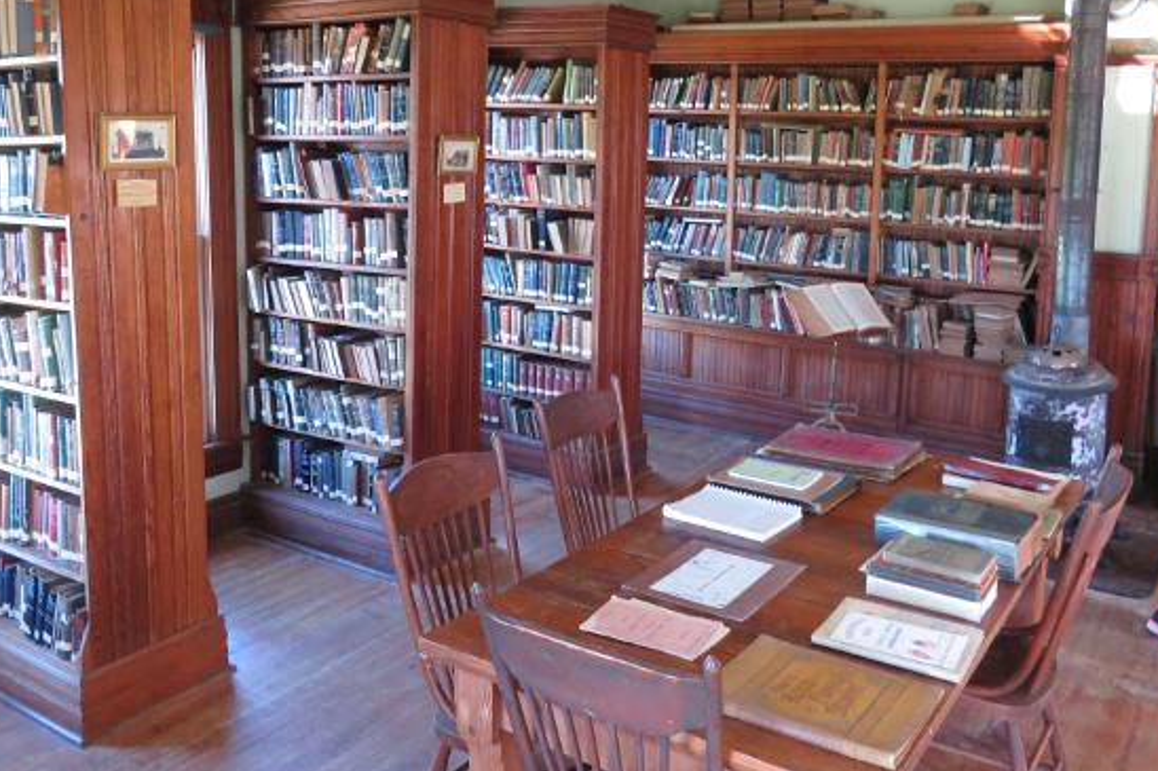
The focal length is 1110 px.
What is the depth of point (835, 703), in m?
1.88
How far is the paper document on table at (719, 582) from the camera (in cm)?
241.8
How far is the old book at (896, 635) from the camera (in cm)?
211.1
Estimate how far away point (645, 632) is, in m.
2.16
